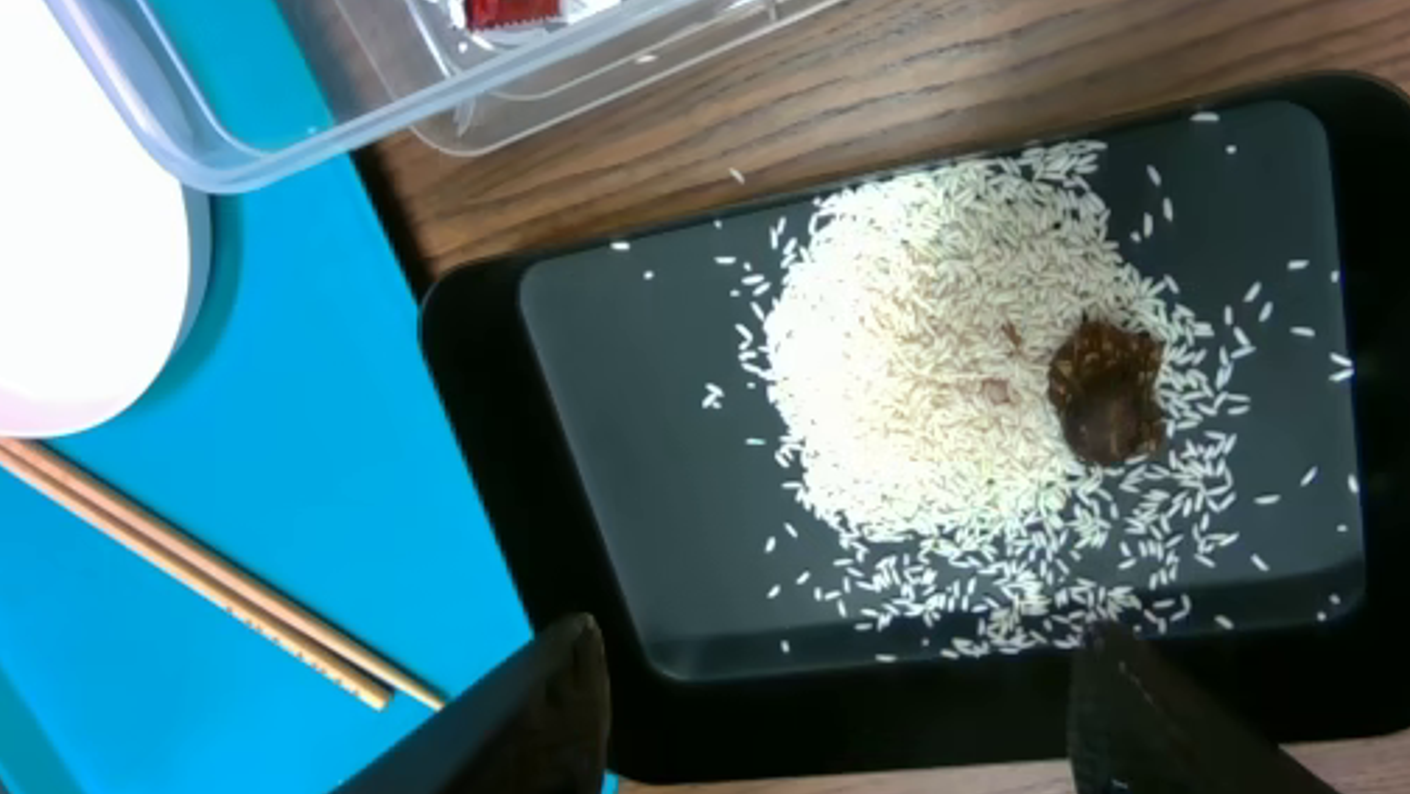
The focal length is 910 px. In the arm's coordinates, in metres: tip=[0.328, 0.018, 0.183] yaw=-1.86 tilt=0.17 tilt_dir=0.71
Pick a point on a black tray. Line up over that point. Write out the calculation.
Black tray: at (577, 350)
Going straight down, the gripper lands at: (930, 250)
Error right in the picture ~ -0.115 m
Error up in the picture ~ -0.039 m
Picture right, in the arm's axes = (cos(yaw), sin(yaw)) = (cos(-1.86), sin(-1.86)) = (-0.285, -0.958)
Picture up, in the arm's axes = (-sin(yaw), cos(yaw)) = (0.958, -0.285)
Move = error right * picture right + error up * picture up = -0.115 * (-0.285, -0.958) + (-0.039) * (0.958, -0.285) = (-0.005, 0.121) m
Goal = tip + move = (0.328, 0.018) + (-0.005, 0.121) = (0.323, 0.139) m
Length of the move = sqrt((-0.005)**2 + 0.121**2) = 0.121 m
Already lined up (within 0.02 m)? 0.121 >= 0.02, so no
